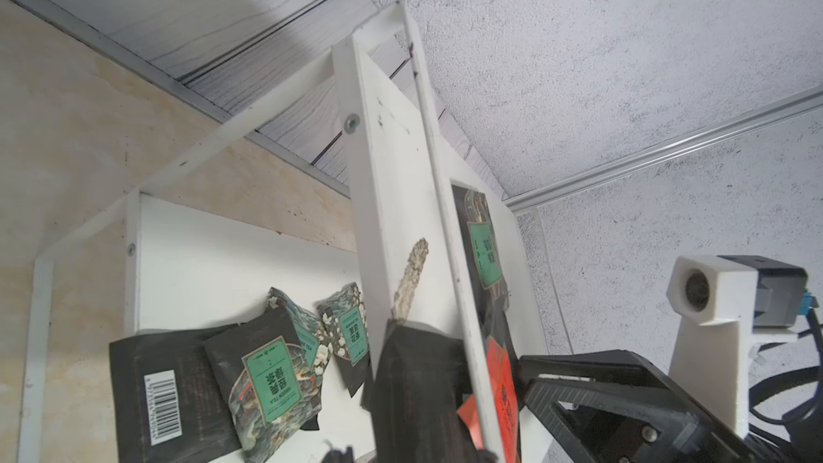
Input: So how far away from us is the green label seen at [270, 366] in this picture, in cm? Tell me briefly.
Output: Along the camera's viewing axis, the green label seen at [270, 366] is 25.9 cm out.
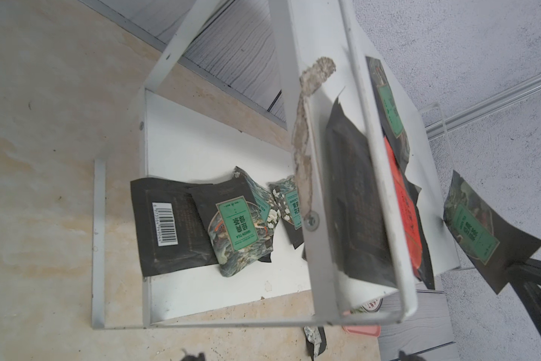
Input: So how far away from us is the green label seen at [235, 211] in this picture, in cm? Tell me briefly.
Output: Along the camera's viewing axis, the green label seen at [235, 211] is 26.6 cm out.
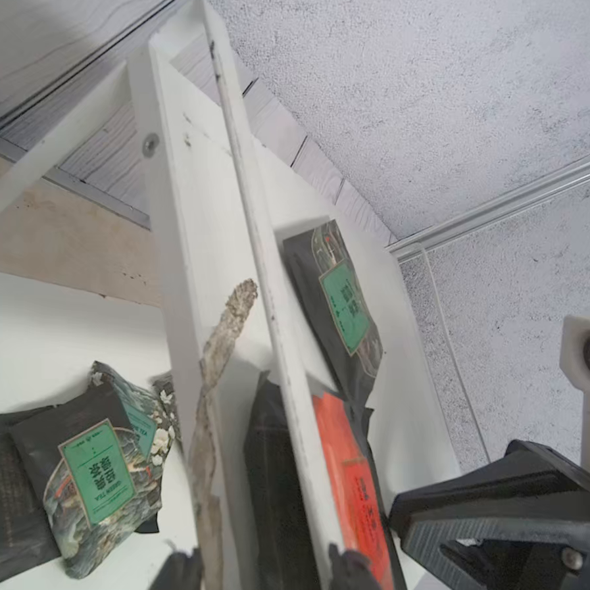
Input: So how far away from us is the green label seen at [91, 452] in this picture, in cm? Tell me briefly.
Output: Along the camera's viewing axis, the green label seen at [91, 452] is 26.3 cm out.
